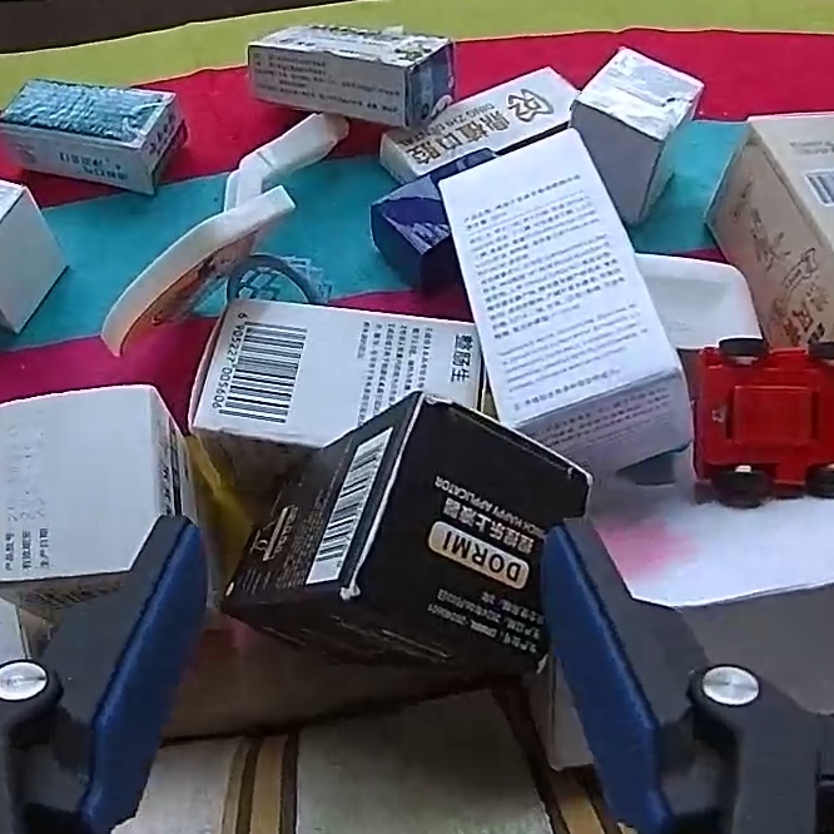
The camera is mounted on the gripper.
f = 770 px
If the picture stays fixed, which way must the frame move to put the white box near (574,343) in the centre, right or left? Right
In which direction, left or right, would the white box near (574,343) travel across the frame if it were taken away from the middle? Right
